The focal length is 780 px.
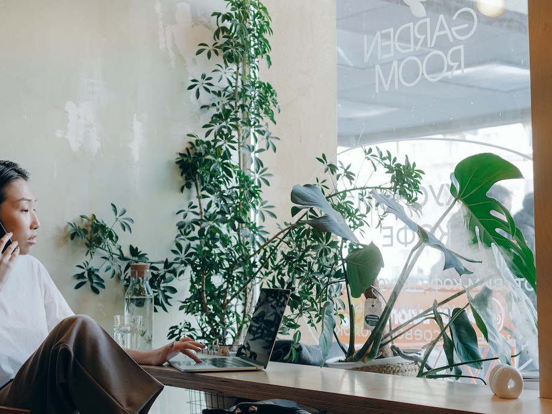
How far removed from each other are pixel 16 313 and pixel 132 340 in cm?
75

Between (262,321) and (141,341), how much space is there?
924mm

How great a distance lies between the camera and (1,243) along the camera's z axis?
2287 millimetres

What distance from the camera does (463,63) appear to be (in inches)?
119

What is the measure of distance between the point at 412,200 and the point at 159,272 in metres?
1.15

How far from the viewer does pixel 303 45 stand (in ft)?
12.4

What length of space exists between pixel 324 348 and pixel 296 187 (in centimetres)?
62

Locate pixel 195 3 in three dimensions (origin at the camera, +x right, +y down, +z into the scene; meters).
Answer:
(-0.39, -0.98, 3.68)

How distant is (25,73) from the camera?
10.2 ft

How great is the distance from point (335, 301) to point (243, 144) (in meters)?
0.85

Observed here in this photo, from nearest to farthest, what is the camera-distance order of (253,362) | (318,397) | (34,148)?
(318,397) < (253,362) < (34,148)

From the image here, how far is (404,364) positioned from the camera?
9.23 ft

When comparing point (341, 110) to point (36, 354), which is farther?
point (341, 110)

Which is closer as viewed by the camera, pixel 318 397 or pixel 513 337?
pixel 318 397

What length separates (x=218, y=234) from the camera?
11.5 feet

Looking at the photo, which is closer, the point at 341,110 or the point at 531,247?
the point at 531,247

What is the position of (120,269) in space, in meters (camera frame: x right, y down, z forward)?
(-0.67, 0.27, 3.34)

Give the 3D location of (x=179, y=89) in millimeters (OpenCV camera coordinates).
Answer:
(-444, -545, 3577)

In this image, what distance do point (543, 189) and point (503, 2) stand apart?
1241 millimetres

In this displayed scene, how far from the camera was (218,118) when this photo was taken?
3.51m

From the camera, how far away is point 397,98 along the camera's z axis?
3.29 m

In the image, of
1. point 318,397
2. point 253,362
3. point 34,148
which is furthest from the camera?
point 34,148

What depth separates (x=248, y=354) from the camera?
97.9 inches
